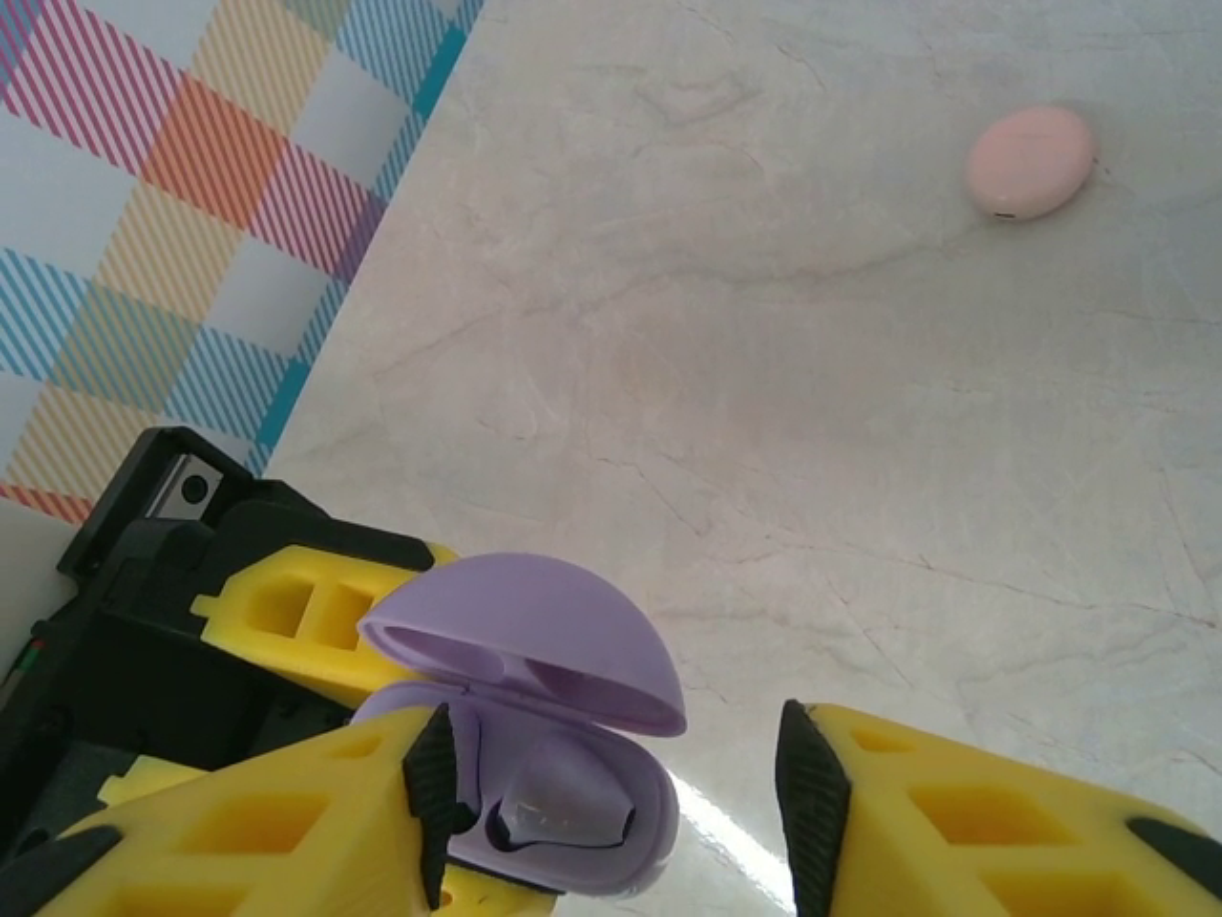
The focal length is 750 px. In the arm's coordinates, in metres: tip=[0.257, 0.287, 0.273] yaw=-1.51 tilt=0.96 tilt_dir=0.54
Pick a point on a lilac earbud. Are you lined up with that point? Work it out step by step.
Lilac earbud: at (562, 801)
Where the gripper would land if lowered vertically: (650, 743)
Offset right in the picture ≈ -0.010 m
Offset up in the picture ≈ -0.007 m
Picture right, in the arm's axes = (cos(yaw), sin(yaw)) = (cos(-1.51), sin(-1.51)) = (0.061, -0.998)
Picture up, in the arm's axes = (-sin(yaw), cos(yaw)) = (0.998, 0.061)
Move = offset right × picture right + offset up × picture up = -0.010 × (0.061, -0.998) + (-0.007) × (0.998, 0.061) = (-0.008, 0.010) m
New position = tip + move = (0.257, 0.287) + (-0.008, 0.010) = (0.249, 0.297) m
Distance to move = √((-0.008)² + 0.010²) = 0.013 m
Lined up (within 0.02 m)? 0.013 < 0.02, so yes
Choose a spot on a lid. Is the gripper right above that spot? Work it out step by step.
Lid: at (531, 625)
Where the gripper would land if lowered vertically: (650, 743)
Offset right in the picture ≈ -0.007 m
Offset up in the picture ≈ 0.014 m
Picture right, in the arm's axes = (cos(yaw), sin(yaw)) = (cos(-1.51), sin(-1.51)) = (0.061, -0.998)
Picture up, in the arm's axes = (-sin(yaw), cos(yaw)) = (0.998, 0.061)
Move = offset right × picture right + offset up × picture up = -0.007 × (0.061, -0.998) + 0.014 × (0.998, 0.061) = (0.014, 0.008) m
New position = tip + move = (0.257, 0.287) + (0.014, 0.008) = (0.271, 0.295) m
Distance to move = √(0.014² + 0.008²) = 0.016 m
Lined up (within 0.02 m)? 0.016 < 0.02, so yes
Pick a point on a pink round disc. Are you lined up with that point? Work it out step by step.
Pink round disc: at (1028, 163)
Where the gripper would land if lowered vertically: (650, 743)
Offset right in the picture ≈ 0.064 m
Offset up in the picture ≈ 0.232 m
Picture right, in the arm's axes = (cos(yaw), sin(yaw)) = (cos(-1.51), sin(-1.51)) = (0.061, -0.998)
Picture up, in the arm's axes = (-sin(yaw), cos(yaw)) = (0.998, 0.061)
Move = offset right × picture right + offset up × picture up = 0.064 × (0.061, -0.998) + 0.232 × (0.998, 0.061) = (0.235, -0.050) m
New position = tip + move = (0.257, 0.287) + (0.235, -0.050) = (0.492, 0.237) m
Distance to move = √(0.235² + (-0.050)²) = 0.240 m
Lined up (within 0.02 m)? 0.240 ≥ 0.02, so no
